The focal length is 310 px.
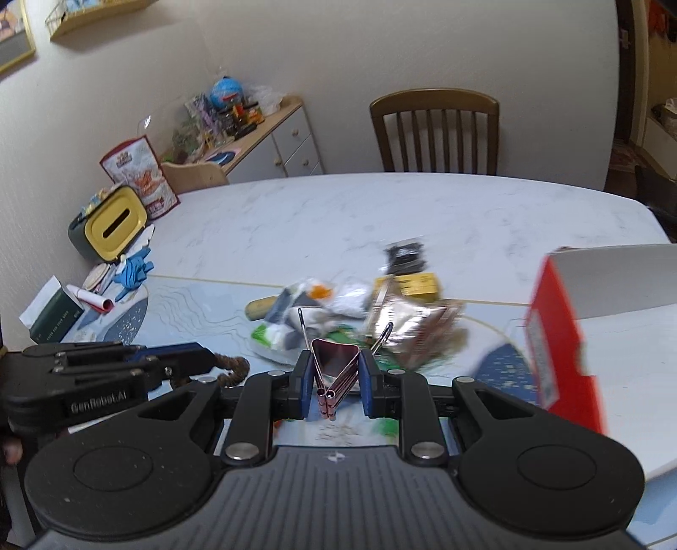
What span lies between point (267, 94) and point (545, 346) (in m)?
1.201

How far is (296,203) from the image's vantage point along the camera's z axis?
59.8 centimetres

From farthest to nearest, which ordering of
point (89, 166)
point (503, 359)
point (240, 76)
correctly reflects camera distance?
point (240, 76) > point (89, 166) > point (503, 359)

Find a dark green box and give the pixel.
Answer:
(55, 317)

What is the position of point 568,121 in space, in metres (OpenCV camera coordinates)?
(0.875, -0.606, 0.835)

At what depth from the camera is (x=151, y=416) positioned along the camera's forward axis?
0.067m

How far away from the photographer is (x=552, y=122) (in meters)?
0.867

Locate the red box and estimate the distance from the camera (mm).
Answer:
[559, 339], 213 mm

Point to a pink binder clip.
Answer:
(337, 368)

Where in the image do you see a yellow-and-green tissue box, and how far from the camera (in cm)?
(112, 226), 62.3 cm

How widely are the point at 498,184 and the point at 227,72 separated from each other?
1182 mm

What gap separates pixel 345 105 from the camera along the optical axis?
1102 mm

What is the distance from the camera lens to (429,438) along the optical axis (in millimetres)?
61

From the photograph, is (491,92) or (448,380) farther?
(491,92)

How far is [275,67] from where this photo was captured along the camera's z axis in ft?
3.367

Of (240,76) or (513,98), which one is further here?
(240,76)

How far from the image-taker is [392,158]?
3.673ft

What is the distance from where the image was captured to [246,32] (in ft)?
3.029

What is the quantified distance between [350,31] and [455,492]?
1.237 m

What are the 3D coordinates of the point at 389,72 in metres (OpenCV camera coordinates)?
(0.195, -0.759, 0.954)

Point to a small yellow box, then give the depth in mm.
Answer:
[417, 284], 351 mm

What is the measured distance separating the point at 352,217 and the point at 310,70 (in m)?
0.871
